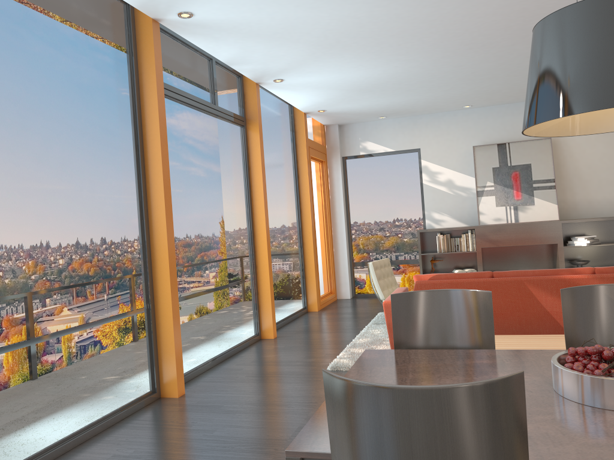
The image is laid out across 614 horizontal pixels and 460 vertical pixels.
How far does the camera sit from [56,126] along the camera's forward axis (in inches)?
140

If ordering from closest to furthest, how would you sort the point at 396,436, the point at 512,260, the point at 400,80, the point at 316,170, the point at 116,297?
1. the point at 396,436
2. the point at 116,297
3. the point at 400,80
4. the point at 512,260
5. the point at 316,170

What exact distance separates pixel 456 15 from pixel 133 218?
3346 millimetres

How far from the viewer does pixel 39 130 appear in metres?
3.41

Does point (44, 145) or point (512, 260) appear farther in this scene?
point (512, 260)

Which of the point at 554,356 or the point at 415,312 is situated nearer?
the point at 554,356

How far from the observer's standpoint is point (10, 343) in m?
3.08

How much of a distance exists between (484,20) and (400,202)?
473 cm

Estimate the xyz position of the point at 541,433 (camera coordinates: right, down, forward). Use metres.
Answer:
(0.64, 0.57, 1.46)

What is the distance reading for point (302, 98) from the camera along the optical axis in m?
7.48

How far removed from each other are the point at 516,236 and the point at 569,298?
6.13 m

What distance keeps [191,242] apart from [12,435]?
2409mm

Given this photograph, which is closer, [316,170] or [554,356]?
[554,356]

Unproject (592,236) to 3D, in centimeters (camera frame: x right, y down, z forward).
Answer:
(429, 16, 799)

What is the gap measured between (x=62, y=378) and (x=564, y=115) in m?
3.28

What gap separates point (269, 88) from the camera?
6819 millimetres

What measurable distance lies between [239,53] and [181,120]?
947mm

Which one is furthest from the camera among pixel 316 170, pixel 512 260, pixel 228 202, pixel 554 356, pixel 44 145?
pixel 316 170

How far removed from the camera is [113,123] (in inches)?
162

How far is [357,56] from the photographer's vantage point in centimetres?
576

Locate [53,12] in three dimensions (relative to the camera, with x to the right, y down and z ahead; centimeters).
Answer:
(-171, -144, 360)

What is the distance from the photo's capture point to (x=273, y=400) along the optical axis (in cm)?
414

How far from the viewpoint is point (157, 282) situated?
4.42 meters
